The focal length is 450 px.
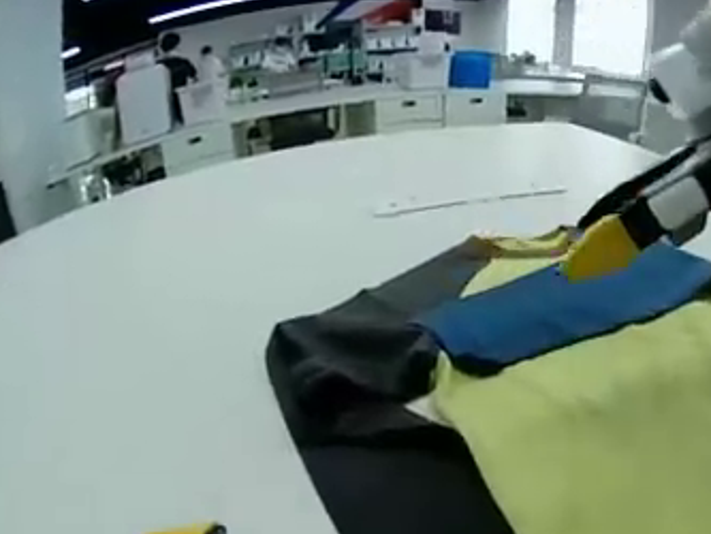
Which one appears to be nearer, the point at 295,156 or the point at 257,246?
the point at 257,246

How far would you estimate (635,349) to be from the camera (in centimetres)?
28.8

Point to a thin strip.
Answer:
(445, 206)

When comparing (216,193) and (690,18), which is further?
(690,18)

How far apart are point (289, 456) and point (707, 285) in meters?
0.401

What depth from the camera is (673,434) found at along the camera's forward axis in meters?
0.210

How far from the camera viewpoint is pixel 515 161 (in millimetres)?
820

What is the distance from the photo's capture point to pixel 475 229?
52.9cm

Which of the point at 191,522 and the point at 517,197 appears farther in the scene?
the point at 517,197

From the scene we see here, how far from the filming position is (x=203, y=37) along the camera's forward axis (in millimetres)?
5745

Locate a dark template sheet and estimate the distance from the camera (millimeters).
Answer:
[389,503], 216 millimeters

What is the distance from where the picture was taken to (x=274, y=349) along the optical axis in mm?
345

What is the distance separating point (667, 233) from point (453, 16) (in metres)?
5.696

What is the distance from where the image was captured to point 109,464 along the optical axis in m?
0.269

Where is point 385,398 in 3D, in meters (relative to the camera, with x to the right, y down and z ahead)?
(0.018, 0.082, 0.278)

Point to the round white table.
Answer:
(60,374)

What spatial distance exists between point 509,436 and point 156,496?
0.226 meters

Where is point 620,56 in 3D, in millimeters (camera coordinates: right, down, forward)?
(3121, -2910, 4678)

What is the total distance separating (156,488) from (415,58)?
8.785ft

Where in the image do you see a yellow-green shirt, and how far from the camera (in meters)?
[682,462], 0.191 meters

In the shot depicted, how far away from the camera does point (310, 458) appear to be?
25.3 centimetres
